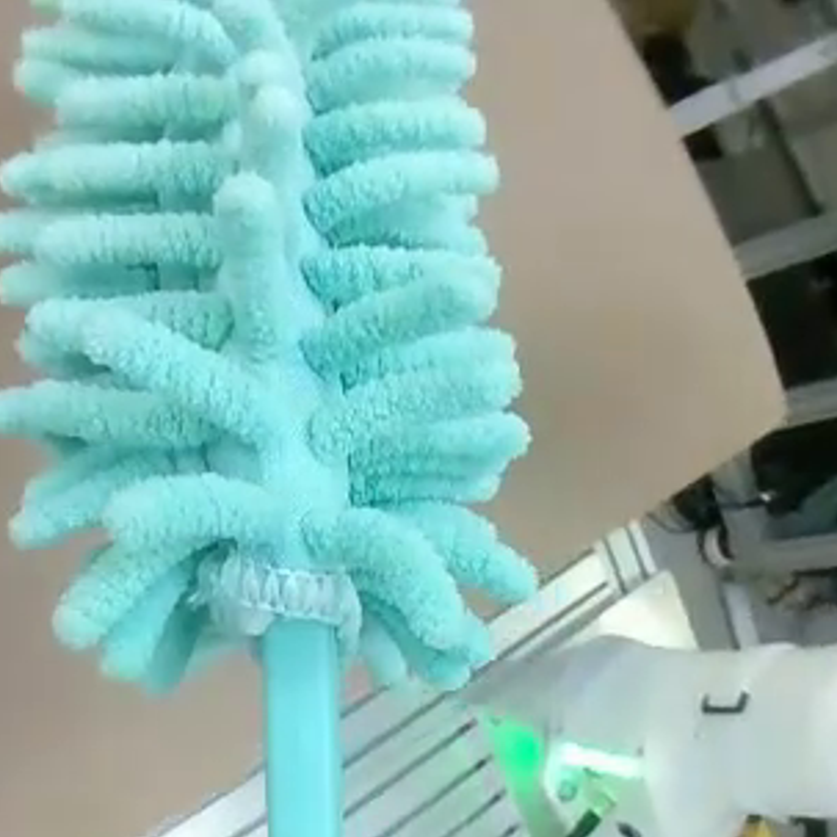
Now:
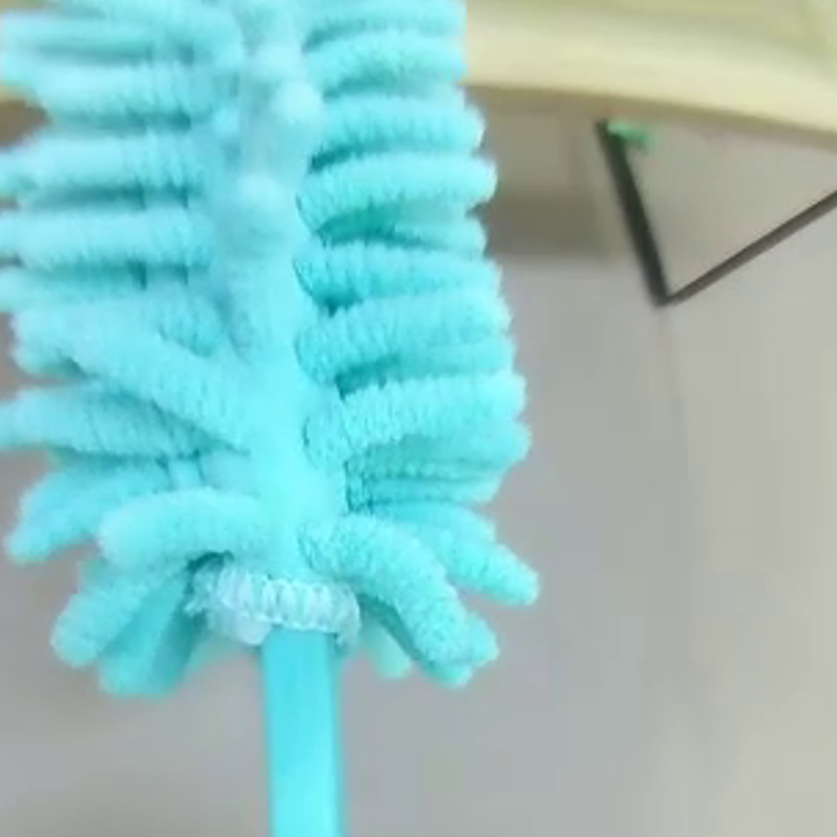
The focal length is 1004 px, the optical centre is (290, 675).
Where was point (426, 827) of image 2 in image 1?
hidden
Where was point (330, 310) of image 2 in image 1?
moved
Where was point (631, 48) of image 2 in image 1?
out of view
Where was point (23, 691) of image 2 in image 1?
out of view
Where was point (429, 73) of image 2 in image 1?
moved
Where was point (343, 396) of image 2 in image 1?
moved
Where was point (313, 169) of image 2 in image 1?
moved
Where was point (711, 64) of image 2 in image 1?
out of view
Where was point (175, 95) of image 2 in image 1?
moved
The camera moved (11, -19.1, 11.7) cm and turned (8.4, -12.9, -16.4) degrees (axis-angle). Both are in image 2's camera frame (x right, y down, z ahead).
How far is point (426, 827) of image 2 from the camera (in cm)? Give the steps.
Match in image 1: hidden, so can't triangulate
Estimated depth ≈ 37.7 cm
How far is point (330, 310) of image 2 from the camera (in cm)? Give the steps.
Match in image 1: it moved, so can't triangulate
Estimated depth ≈ 12.6 cm
